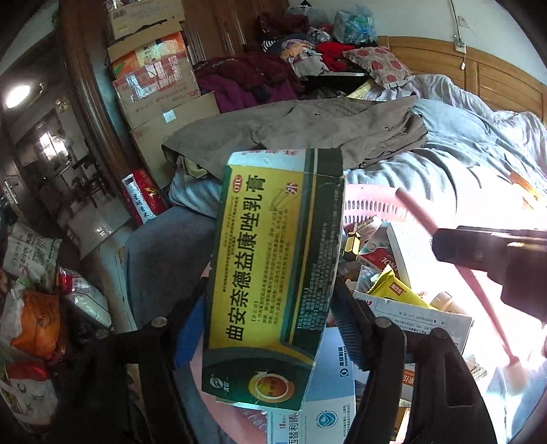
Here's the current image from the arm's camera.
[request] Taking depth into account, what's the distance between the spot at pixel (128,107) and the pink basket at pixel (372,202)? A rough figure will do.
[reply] 104 centimetres
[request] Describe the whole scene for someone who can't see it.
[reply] A dark gripper holds a yellow and dark green carton with Chinese writing up close to the camera, above a pink basket full of boxes and packets. Behind it is a bed with a wooden headboard, rumpled light blue bedding and a pile of clothes. Cardboard boxes are stacked on the left, and plastic bags sit in the lower left corner.
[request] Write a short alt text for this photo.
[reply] A robot-style gripper lifting a medicine carton over a basket of packages in a cluttered bedroom.
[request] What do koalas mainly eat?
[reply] Koalas mainly eat eucalyptus leaves.
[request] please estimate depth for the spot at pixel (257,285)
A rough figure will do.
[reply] 9 centimetres
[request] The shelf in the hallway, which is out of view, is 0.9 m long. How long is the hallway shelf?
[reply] 0.9 m
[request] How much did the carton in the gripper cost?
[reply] The photo doesn't show what the carton cost, so I can't tell.
